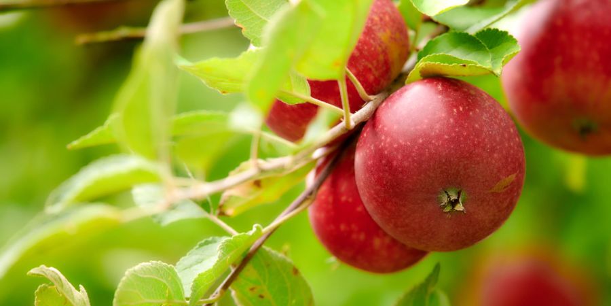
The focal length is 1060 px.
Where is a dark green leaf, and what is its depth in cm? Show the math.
Position in the image: (157, 199)
Edges: (132, 192), (205, 217)
Apparent span = sqrt((205 - 132)**2 + (217 - 192)**2) = 77 px
True span ~ 3.8 cm
Distance from the camera = focal length * true span / apparent span = 1060 * 3.8 / 77 = 52.3 cm
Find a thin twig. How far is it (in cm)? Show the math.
Position in the image: (279, 161)
Edges: (173, 200), (387, 96)
Apparent span = sqrt((387 - 173)**2 + (200 - 96)**2) = 238 px
True span ~ 9.0 cm
Distance from the camera = focal length * true span / apparent span = 1060 * 9.0 / 238 = 40.1 cm
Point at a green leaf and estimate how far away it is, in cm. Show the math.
Position in the image: (238, 75)
Edges: (181, 65), (309, 87)
Apparent span = sqrt((309 - 181)**2 + (87 - 65)**2) = 130 px
True span ~ 5.3 cm
Distance from the camera = focal length * true span / apparent span = 1060 * 5.3 / 130 = 43.2 cm
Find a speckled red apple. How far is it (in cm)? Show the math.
Position in the image: (440, 164)
Edges: (436, 250), (442, 79)
Apparent span = sqrt((442 - 436)**2 + (250 - 79)**2) = 171 px
True span ~ 7.3 cm
Distance from the camera = focal length * true span / apparent span = 1060 * 7.3 / 171 = 45.3 cm
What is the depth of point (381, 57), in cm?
48.9
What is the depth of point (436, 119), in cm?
44.2
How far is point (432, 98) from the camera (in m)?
0.447
